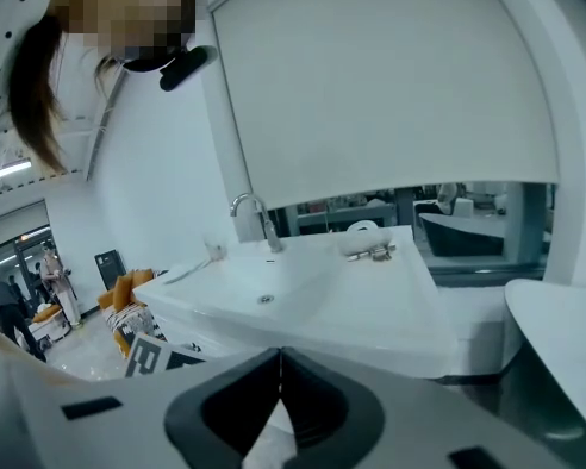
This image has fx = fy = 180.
| pixel (418, 148) z distance from camera | 0.62 m |
| est. distance pixel (129, 232) to pixel (162, 251) | 0.88 m |
| pixel (331, 217) vs pixel (416, 371) nearer | pixel (416, 371) |
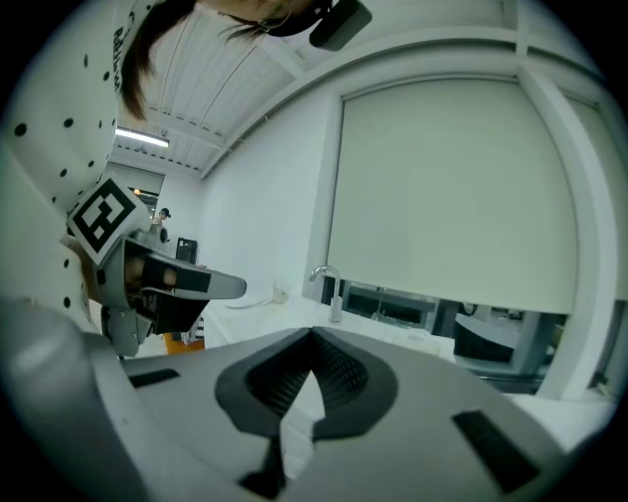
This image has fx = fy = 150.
| pixel (207, 173) z distance from camera | 2.93 m |
| est. distance pixel (328, 146) to pixel (302, 127) | 0.38 m |
| pixel (391, 281) vs pixel (302, 127) nearer | pixel (391, 281) |
